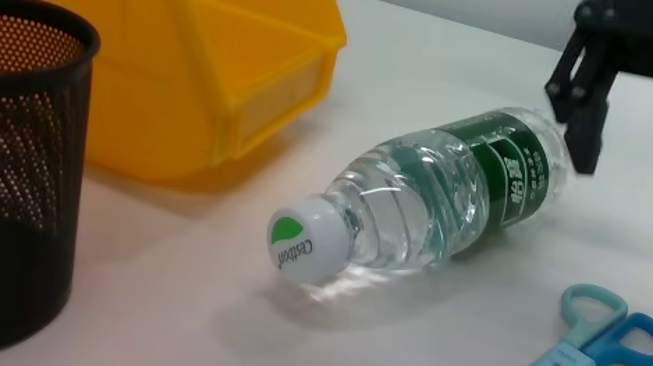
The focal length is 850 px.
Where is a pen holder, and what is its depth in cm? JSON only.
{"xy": [17, 178], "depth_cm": 27.7}
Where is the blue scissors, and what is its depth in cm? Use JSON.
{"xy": [582, 359], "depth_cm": 34.4}
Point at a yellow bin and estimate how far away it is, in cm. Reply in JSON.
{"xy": [144, 53], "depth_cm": 38.1}
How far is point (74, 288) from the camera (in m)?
0.333
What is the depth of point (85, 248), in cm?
35.8
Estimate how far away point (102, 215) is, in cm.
38.4
